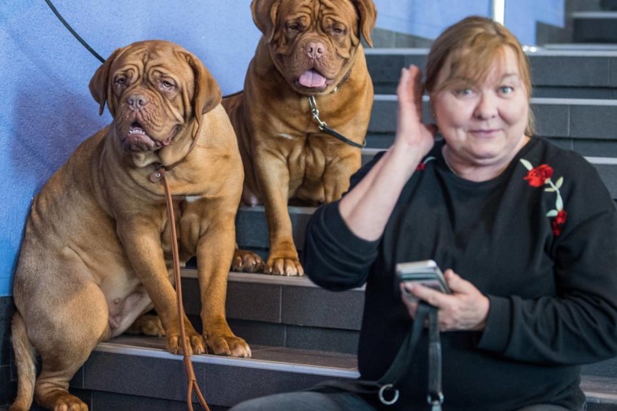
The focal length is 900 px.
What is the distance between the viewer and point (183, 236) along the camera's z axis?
3.03 meters

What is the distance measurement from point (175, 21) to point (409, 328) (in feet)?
7.90

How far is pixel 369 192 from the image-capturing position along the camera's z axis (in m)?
1.79

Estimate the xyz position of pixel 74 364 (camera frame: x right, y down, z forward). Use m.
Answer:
(-0.74, 0.51, 2.88)

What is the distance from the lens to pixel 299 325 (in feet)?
9.66

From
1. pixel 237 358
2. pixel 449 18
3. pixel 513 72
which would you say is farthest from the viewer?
pixel 449 18

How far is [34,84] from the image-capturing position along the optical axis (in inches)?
122

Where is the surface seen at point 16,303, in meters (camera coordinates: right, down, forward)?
(-0.96, 0.32, 2.98)

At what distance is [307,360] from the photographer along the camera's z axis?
2697 millimetres

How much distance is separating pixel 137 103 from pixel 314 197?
113 centimetres

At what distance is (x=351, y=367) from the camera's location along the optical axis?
8.52 ft

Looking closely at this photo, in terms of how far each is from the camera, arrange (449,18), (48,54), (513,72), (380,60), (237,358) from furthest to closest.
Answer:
1. (449,18)
2. (380,60)
3. (48,54)
4. (237,358)
5. (513,72)

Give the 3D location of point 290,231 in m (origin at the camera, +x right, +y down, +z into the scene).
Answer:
(-0.07, 0.09, 3.27)

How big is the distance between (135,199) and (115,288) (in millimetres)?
398

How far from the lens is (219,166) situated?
2936 millimetres

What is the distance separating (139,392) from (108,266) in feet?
1.51

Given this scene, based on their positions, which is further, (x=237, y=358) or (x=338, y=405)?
(x=237, y=358)

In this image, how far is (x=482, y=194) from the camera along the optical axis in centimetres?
181

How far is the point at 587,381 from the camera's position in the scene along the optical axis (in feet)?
8.15

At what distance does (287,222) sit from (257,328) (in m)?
0.43

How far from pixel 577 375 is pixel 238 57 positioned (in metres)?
2.89

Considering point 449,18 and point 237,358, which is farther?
point 449,18

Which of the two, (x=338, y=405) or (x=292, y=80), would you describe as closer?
(x=338, y=405)
